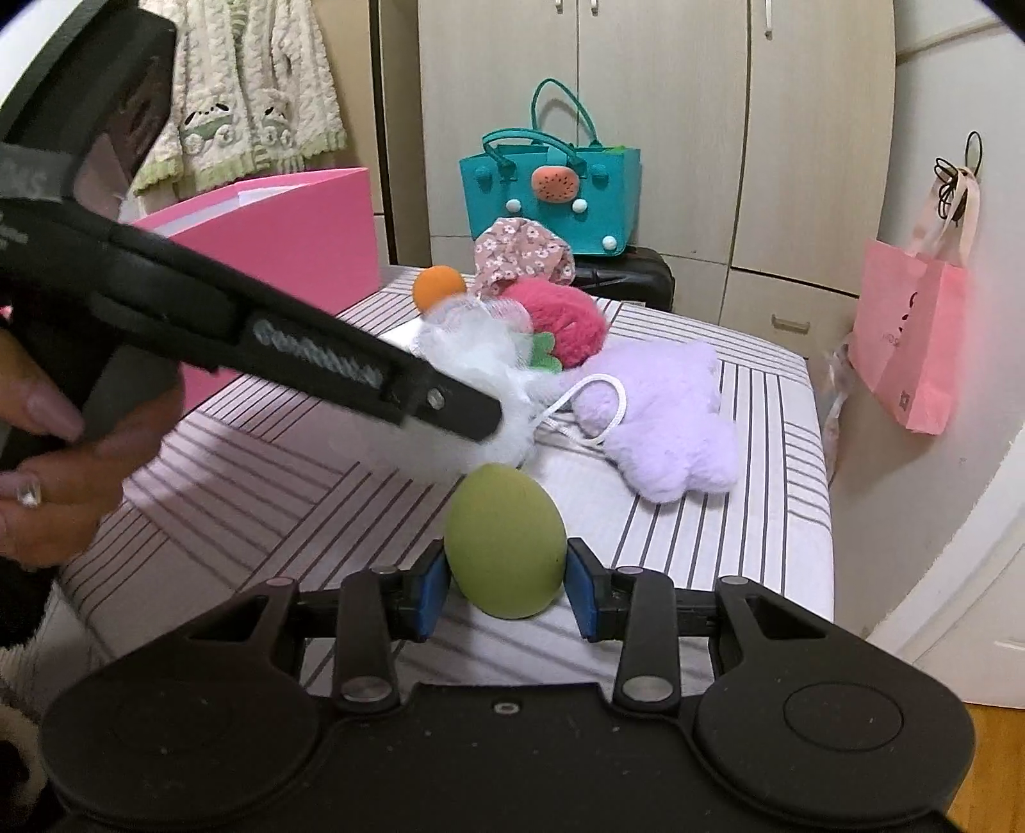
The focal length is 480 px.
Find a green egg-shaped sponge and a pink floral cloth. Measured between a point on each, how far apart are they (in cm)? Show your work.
Green egg-shaped sponge: at (503, 530), depth ≈ 12.6 cm
Pink floral cloth: at (517, 247), depth ≈ 24.7 cm
Gap in the image plane ≈ 13.1 cm
Depth gap = 24.7 - 12.6 = 12.1 cm
Straight-line distance = sqrt(gap in the image plane^2 + depth gap^2) = sqrt(13.1^2 + 12.1^2) = 17.8 cm
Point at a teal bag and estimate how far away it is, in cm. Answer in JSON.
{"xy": [596, 221], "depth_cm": 77.9}
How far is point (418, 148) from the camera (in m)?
1.009
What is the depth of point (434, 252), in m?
1.095
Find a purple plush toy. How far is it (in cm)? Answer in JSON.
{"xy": [671, 446], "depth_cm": 18.3}
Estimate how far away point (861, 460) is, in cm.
80.3
